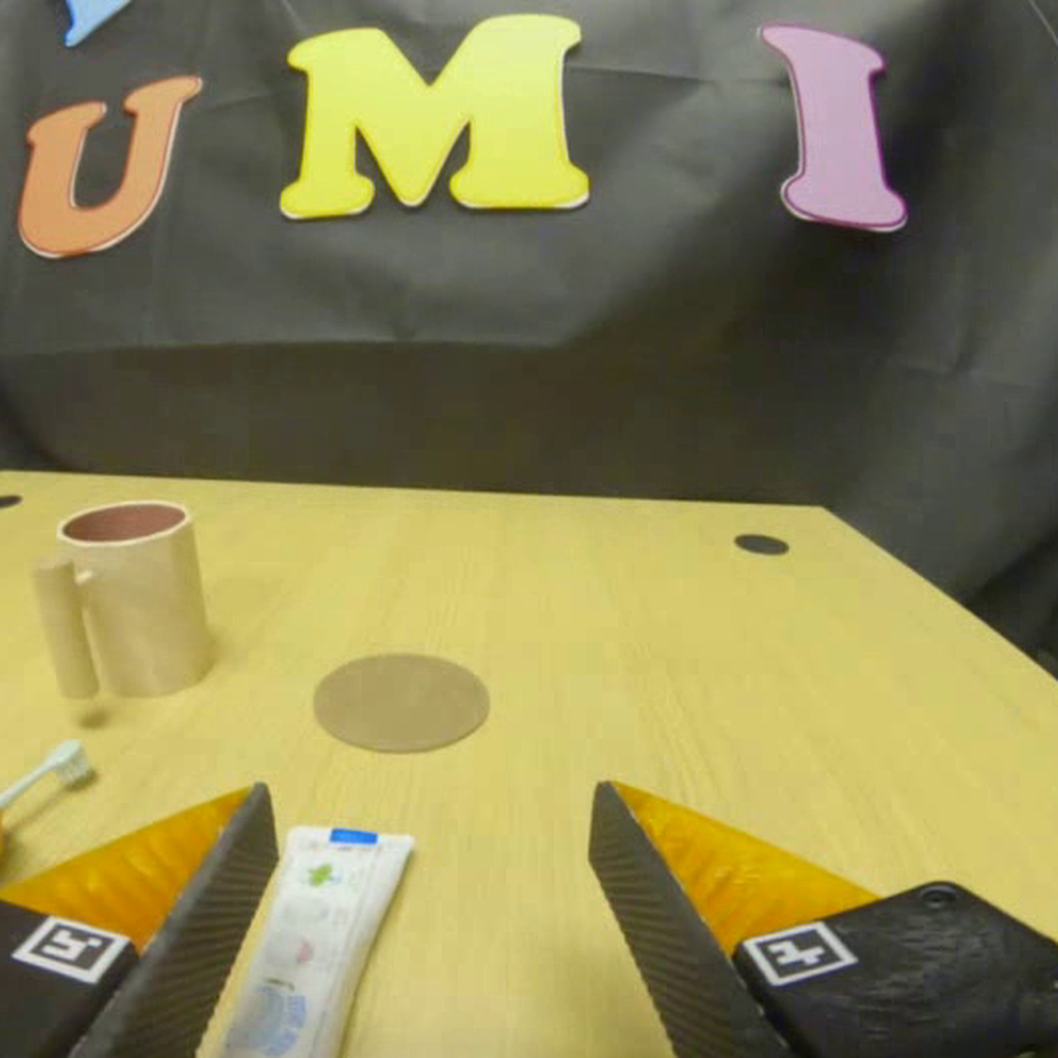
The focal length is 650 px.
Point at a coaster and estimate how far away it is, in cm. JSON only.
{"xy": [402, 703], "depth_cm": 33.4}
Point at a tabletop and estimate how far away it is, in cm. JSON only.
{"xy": [763, 717], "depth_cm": 30.7}
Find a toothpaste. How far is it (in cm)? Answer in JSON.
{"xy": [312, 978], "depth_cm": 15.0}
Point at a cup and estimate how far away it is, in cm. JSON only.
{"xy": [137, 597], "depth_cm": 30.4}
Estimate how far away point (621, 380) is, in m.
0.656
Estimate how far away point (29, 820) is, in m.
0.215
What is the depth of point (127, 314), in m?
0.720
